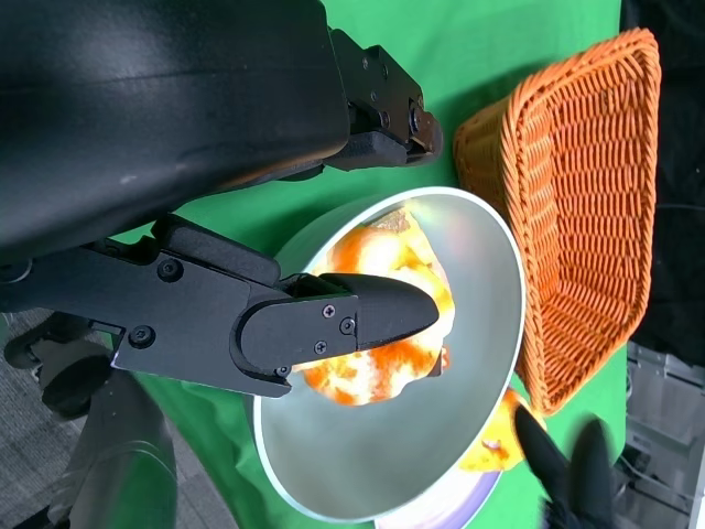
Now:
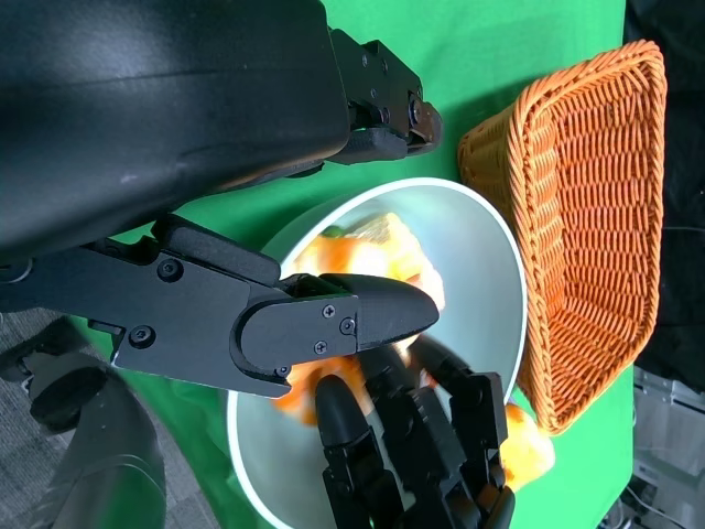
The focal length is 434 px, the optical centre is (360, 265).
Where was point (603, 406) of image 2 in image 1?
[597, 382]
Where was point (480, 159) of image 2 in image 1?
[475, 151]
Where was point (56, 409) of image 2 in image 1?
[67, 397]
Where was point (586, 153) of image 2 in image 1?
[581, 140]
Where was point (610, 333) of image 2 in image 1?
[603, 315]
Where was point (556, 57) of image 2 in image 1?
[552, 45]
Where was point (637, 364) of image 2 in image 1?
[632, 339]
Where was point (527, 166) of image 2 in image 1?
[520, 162]
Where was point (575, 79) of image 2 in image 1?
[568, 73]
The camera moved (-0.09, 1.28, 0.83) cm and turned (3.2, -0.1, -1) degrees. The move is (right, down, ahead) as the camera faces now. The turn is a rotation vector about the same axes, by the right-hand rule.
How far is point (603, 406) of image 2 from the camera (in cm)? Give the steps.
In image 1: (597, 382)
Lens distortion: small
With the camera's turn undone = (597, 382) rotated by (-3.2, 0.1, 1) degrees = (600, 413)
Disparity in y = 413 - 406 = 7 px, too small to triangulate
Estimated depth ≈ 62.6 cm
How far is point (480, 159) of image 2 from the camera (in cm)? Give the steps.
In image 1: (475, 151)
Lens distortion: small
With the camera's turn undone = (475, 151) rotated by (-3.2, 0.1, 1) degrees = (476, 179)
Disparity in y = 179 - 159 = 20 px
Pixels from centre = 179 - 265 = -86 px
Depth = (focal length * move down - pixels from centre * move ahead) / disparity = (434 * 1.28 - (-86) * 0.83) / 20 = (555.52 - (-71.38)) / 20 = 626.9 / 20 = 31.3 cm
